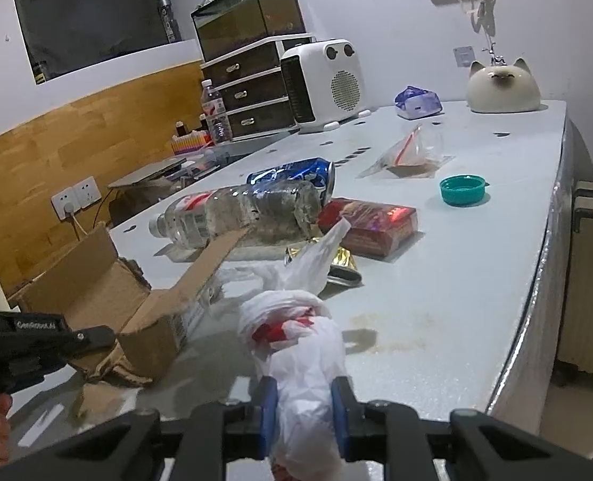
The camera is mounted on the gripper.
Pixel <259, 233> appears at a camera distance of 399 millimetres.
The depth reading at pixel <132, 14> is 1315 millimetres.
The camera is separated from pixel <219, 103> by 1212 millimetres.
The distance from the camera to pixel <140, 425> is 76 millimetres.
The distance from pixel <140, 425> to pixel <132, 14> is 1695 millimetres.
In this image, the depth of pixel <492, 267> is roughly 265 millimetres.
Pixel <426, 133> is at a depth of 705 millimetres.
